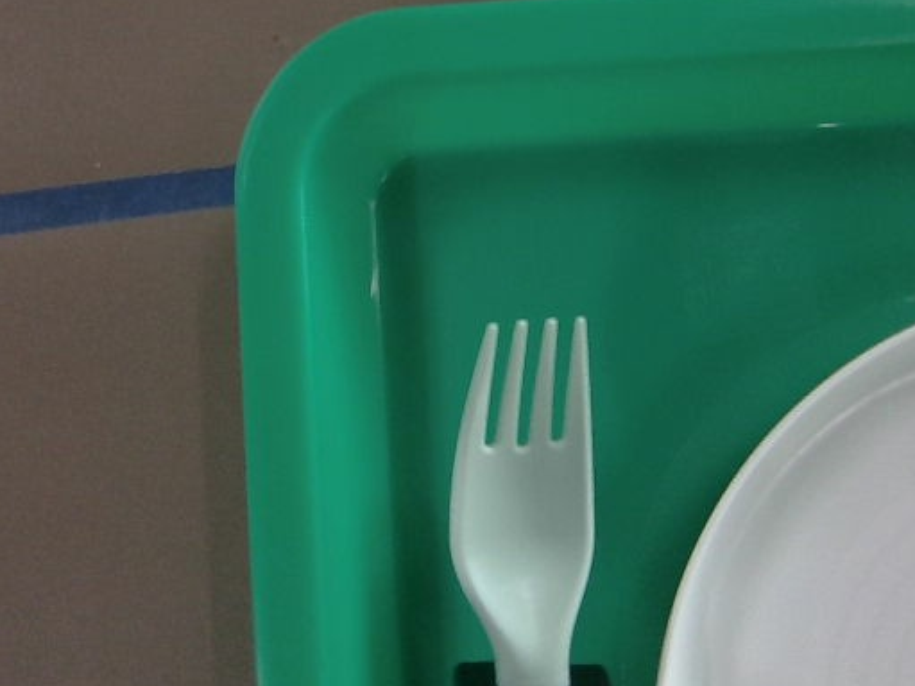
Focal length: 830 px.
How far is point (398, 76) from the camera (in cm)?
16.7
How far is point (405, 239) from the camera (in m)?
0.195
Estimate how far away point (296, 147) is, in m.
0.167
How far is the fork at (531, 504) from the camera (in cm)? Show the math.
Actual size ≈ 2.8 cm
Edge pixels: (450, 504), (593, 504)
Size in pixels = 593 − 450 = 143 px
Depth = focal length × actual size / size in pixels = 830 × 2.8 / 143 = 16.3 cm
